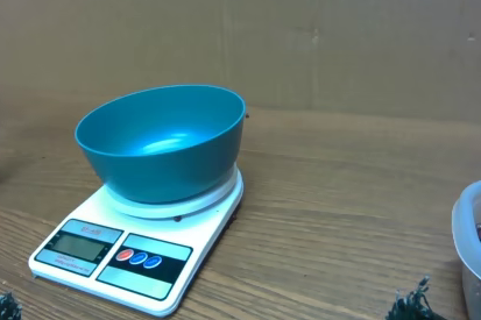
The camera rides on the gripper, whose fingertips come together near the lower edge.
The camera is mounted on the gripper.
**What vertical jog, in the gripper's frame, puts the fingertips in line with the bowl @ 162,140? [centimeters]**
Down by 7.5 cm.

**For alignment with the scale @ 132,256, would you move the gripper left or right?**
Left.

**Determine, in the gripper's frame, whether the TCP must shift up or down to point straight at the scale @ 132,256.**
Down.

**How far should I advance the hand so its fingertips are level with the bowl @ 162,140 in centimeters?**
36.0 cm.

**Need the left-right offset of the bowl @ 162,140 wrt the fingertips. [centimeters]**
Left by 5.4 cm.

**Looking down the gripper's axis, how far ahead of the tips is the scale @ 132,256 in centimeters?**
19.9 cm.

